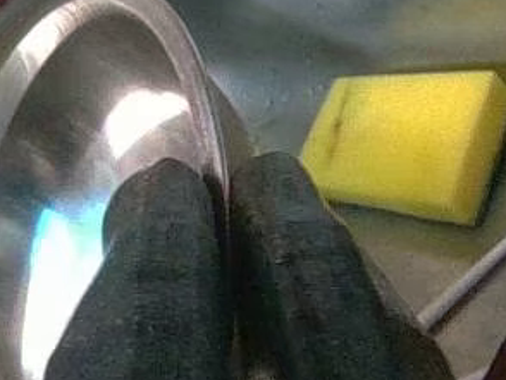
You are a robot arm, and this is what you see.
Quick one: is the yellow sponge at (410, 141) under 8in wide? Yes.
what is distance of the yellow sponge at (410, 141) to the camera I'd say 12.1in.
